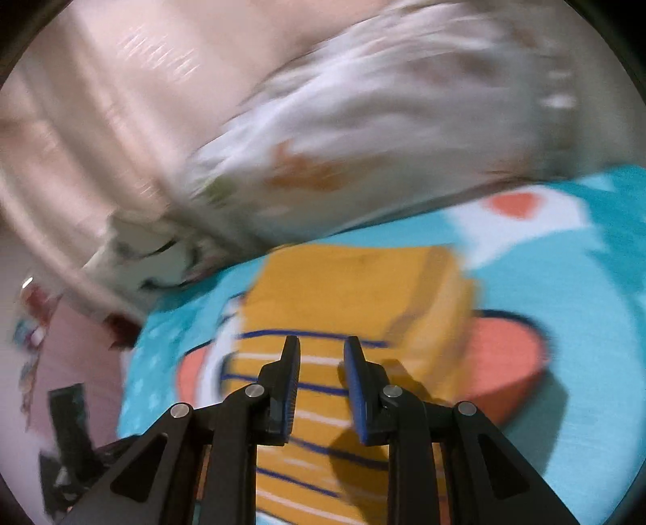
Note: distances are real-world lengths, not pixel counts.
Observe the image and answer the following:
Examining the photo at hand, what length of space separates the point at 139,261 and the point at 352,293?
38.7 centimetres

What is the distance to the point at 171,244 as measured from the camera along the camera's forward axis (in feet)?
1.269

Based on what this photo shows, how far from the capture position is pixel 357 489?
0.387 ft

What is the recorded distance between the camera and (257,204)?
292 mm

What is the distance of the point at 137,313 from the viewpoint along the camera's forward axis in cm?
66.9

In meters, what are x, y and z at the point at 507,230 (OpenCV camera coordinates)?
(0.180, -0.045, 0.185)

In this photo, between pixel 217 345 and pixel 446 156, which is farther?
pixel 217 345

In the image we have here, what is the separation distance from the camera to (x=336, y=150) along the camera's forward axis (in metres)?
0.204

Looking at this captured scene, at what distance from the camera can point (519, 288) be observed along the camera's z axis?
156mm

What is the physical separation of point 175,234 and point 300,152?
301 millimetres

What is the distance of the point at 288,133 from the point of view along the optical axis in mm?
207

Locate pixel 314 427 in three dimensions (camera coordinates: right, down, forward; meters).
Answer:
(-0.003, 0.107, 0.155)

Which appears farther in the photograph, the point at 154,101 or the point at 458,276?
the point at 154,101

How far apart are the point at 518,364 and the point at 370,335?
12.0 cm

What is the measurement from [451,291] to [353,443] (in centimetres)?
12.6

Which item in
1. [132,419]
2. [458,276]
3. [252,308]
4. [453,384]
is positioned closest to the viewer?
[453,384]

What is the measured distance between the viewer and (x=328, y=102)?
17.7 centimetres

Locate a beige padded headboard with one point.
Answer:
(121, 101)
